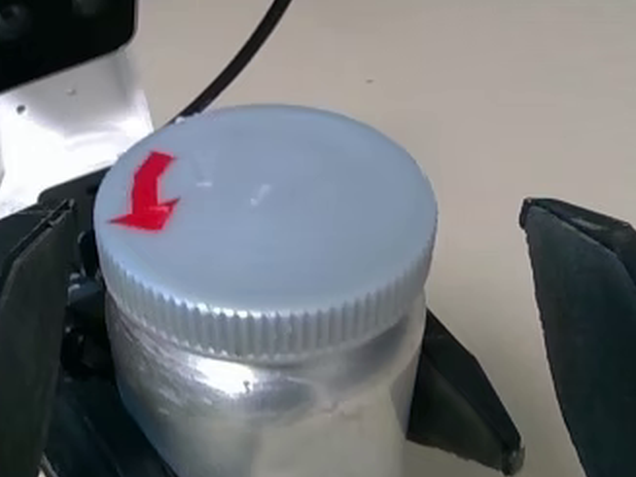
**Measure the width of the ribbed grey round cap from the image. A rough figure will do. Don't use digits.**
two inches

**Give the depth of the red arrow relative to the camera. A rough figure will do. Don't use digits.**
five inches

